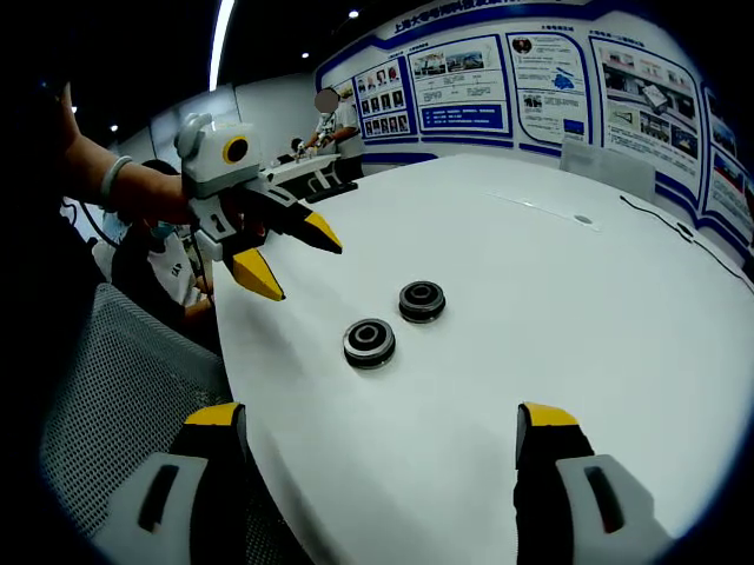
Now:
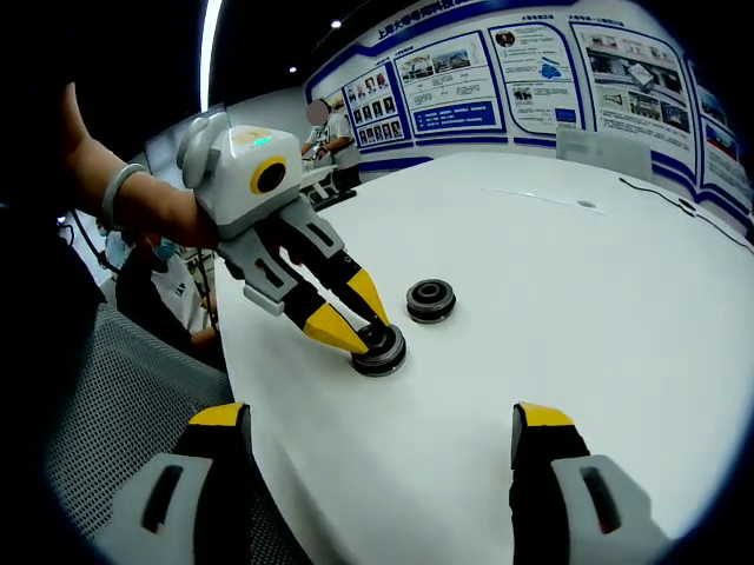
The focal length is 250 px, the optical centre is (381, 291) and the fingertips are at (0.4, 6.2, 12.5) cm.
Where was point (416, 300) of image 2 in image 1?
[408, 300]
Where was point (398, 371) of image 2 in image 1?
[388, 365]
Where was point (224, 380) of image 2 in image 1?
[219, 363]
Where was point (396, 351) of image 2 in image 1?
[386, 347]
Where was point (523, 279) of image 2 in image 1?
[513, 288]
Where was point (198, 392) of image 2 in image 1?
[194, 375]
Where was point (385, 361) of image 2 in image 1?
[375, 356]
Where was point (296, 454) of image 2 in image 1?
[287, 443]
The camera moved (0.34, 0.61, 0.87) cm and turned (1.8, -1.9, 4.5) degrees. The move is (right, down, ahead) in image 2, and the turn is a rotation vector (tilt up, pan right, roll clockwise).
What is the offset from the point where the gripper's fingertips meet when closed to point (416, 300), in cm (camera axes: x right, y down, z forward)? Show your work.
Same point in image 1: (408, 300)
Lens distortion: small
Corrected for the turn = (408, 300) rotated by (-1.8, 1.9, -4.5) degrees = (417, 305)
Parallax in y = 305 - 300 = 5 px, too small to triangulate
Estimated depth ~ 21.3 cm
Right of the camera = (x - centre x) * depth / focal length = (416 - 381) * 21.3 / 250 = 3.0 cm
Down from the camera = (y - centre y) * depth / focal length = (300 - 291) * 21.3 / 250 = 0.8 cm
From the fingertips = (right, down, depth) - fingertips = (3.0, 0.8, 21.3) - (0.4, 6.2, 12.5) = (2.6, -5.4, 8.8) cm
Would closing now pinch that exact spot? no
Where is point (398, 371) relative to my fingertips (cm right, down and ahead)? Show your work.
Same point in image 1: (388, 365)
Lens distortion: small
Corrected for the turn = (388, 365) rotated by (-1.8, 1.9, -4.5) degrees = (403, 373)
Parallax in x = 403 - 398 = 5 px, too small to triangulate
Estimated depth ~ 18.0 cm
Right of the camera ~ 1.3 cm
Down from the camera ~ 6.0 cm
From the fingertips = (right, down, depth) - fingertips = (1.3, 6.0, 18.0) - (0.4, 6.2, 12.5) = (0.9, -0.2, 5.5) cm
Would closing now pinch that exact spot? no
